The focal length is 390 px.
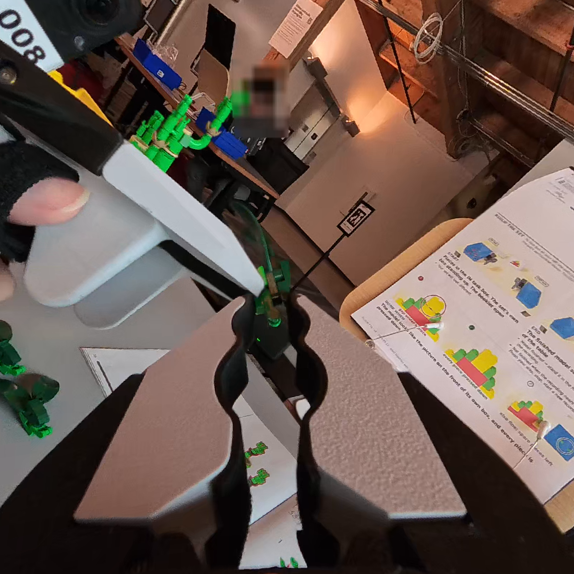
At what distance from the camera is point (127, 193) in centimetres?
12.8

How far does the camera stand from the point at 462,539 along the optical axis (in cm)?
5.7

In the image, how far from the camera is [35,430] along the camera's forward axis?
233 millimetres

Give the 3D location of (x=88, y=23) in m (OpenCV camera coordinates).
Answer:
(-0.093, -0.120, 0.194)

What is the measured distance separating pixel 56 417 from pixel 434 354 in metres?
0.395

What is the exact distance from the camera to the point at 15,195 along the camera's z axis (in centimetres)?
12.1

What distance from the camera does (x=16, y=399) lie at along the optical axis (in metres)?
0.237

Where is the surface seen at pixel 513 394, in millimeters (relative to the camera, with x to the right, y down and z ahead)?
(254, 126, 430)

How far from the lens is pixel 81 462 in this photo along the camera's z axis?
68mm

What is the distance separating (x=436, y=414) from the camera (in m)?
0.081

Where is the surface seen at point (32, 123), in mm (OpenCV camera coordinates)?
(-81, -50, 127)

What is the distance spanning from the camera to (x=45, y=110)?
12.5cm

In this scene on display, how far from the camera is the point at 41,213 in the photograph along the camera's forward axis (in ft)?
0.416
